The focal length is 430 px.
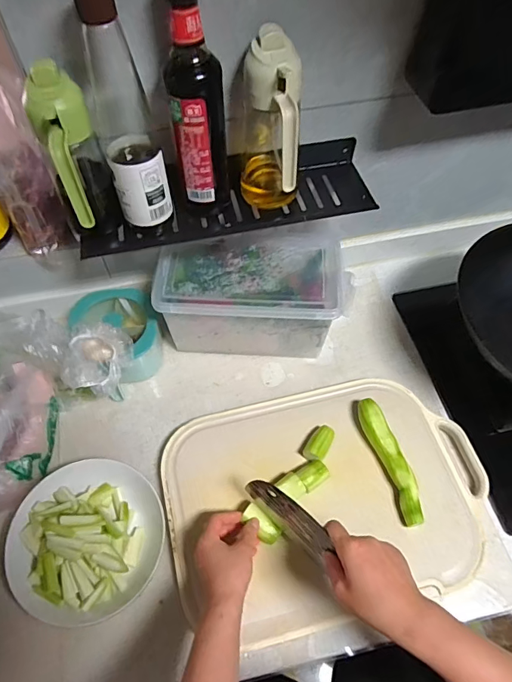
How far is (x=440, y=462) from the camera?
617 mm

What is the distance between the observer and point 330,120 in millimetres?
595

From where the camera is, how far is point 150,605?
0.54 metres

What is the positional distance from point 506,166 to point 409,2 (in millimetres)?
363

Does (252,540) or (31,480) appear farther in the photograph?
(31,480)

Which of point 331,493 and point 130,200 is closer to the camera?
point 130,200

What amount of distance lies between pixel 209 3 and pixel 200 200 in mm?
193

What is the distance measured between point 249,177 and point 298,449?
0.39 metres

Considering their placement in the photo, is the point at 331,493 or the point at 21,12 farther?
the point at 331,493

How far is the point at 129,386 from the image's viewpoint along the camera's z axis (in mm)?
706

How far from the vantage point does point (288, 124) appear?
18.87 inches

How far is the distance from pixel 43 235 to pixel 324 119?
41.7 centimetres

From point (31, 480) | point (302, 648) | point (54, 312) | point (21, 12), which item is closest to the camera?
point (21, 12)

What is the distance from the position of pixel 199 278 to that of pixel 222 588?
0.40 metres

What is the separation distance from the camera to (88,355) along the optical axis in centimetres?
61.9

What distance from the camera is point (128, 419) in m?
0.67

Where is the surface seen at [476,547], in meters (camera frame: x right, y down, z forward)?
(0.286, 0.270, 0.557)

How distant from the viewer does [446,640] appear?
356 mm

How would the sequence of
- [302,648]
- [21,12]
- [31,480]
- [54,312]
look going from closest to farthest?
[21,12] < [302,648] < [31,480] < [54,312]

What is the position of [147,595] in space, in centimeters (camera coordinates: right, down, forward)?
(-14.2, 33.2, 54.0)

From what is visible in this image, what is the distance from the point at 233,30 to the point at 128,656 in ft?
2.40

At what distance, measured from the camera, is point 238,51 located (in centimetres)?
48.8

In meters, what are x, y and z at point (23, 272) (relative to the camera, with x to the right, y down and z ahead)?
(-0.374, -0.109, 0.696)
